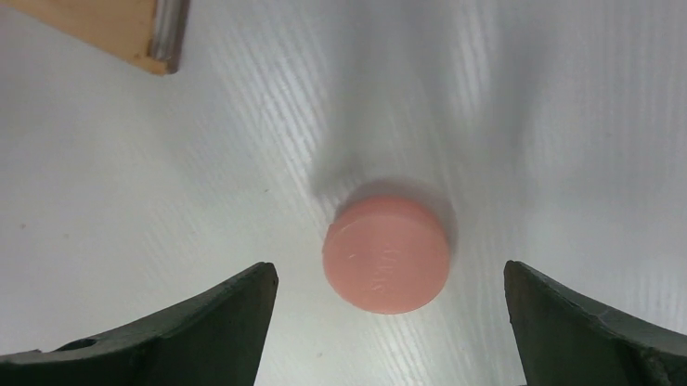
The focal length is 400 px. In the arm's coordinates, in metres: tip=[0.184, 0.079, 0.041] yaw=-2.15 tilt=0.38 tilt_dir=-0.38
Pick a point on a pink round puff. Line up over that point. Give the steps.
Pink round puff: pixel (386, 252)
Where the gripper would land: (392, 236)
Offset right in the image: about -0.002 m
Offset up in the image: about -0.007 m
Image right, in the arm's axes = (cos(yaw), sin(yaw)) = (cos(-2.15), sin(-2.15)) = (-0.547, -0.837)
Image up, in the arm's axes = (-sin(yaw), cos(yaw)) = (0.837, -0.547)
Move = offset right * image right + offset up * image up = -0.002 * (-0.547, -0.837) + (-0.007) * (0.837, -0.547) = (-0.005, 0.006) m
New position = tip + move = (0.184, 0.079) + (-0.005, 0.006) = (0.179, 0.085) m
Distance to move = sqrt((-0.005)^2 + 0.006^2) = 0.008 m
Already lined up (within 0.02 m)? 0.008 < 0.02, so yes
